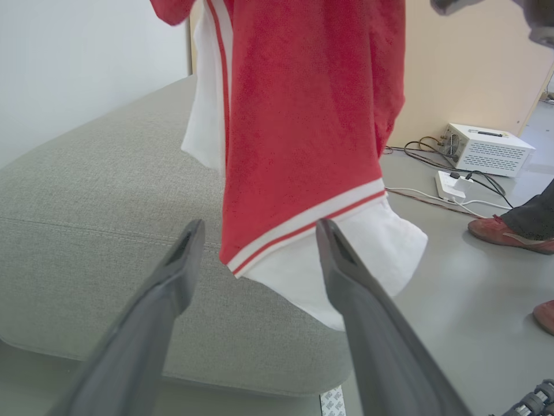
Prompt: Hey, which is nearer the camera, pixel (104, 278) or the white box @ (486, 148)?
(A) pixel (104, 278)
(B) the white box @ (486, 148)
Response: (A)

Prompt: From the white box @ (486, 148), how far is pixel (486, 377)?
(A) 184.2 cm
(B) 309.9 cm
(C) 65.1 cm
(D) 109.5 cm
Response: (D)

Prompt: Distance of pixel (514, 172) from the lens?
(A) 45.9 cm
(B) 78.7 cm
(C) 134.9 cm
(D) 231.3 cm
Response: (C)

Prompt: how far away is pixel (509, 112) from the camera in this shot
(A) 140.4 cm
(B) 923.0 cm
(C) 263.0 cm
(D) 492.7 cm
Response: (A)

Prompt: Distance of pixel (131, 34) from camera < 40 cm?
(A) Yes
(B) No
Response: (B)

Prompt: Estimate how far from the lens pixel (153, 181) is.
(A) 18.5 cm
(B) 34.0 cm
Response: (B)

